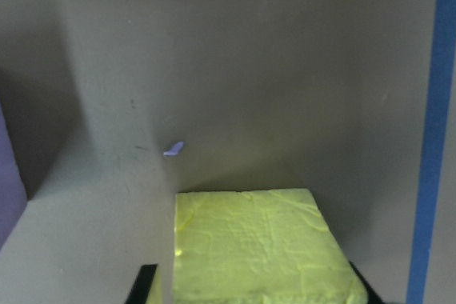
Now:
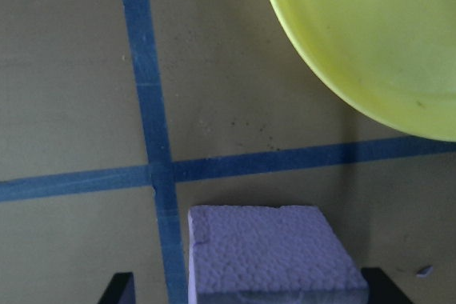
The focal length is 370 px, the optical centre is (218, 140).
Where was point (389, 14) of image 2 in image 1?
out of view
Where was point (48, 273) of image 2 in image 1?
out of view
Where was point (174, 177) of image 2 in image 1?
out of view
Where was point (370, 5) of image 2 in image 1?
out of view
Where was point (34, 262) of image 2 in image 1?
out of view
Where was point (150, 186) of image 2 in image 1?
out of view
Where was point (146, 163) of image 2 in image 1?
out of view
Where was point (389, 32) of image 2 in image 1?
out of view
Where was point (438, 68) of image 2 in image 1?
out of view
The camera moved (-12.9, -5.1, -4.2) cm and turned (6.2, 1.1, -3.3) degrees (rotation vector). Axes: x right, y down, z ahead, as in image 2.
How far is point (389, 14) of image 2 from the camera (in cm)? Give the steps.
Match in image 1: out of view, so can't triangulate
Estimated depth ≈ 14.9 cm
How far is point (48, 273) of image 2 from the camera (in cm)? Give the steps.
Match in image 1: out of view, so can't triangulate
Estimated depth ≈ 17.6 cm
